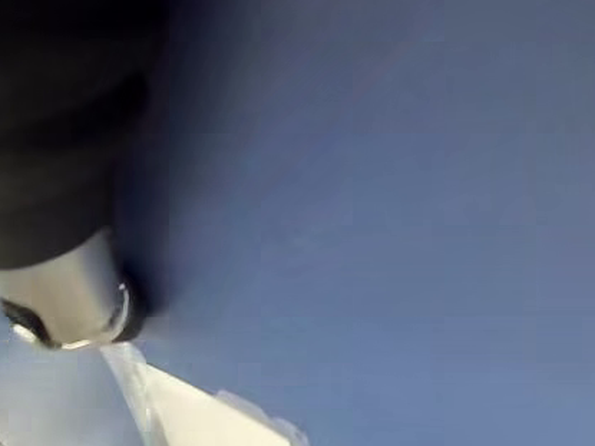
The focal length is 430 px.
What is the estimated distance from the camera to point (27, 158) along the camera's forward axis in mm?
60

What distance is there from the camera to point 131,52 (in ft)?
0.207

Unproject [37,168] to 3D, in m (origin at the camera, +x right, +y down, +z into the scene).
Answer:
(-0.039, -0.008, 0.062)

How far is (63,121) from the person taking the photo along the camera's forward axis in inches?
2.37

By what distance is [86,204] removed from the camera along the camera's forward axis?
0.092 meters

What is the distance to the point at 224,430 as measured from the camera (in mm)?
187

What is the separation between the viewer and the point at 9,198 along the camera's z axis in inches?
2.53

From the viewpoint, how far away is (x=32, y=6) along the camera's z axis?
0.049 meters

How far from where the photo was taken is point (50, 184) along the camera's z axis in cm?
6.6

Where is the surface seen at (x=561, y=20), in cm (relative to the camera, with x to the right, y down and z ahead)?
(4.7, -3.7, 8.4)

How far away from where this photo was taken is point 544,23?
0.085 meters

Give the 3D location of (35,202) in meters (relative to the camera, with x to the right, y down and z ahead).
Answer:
(-0.043, -0.003, 0.068)
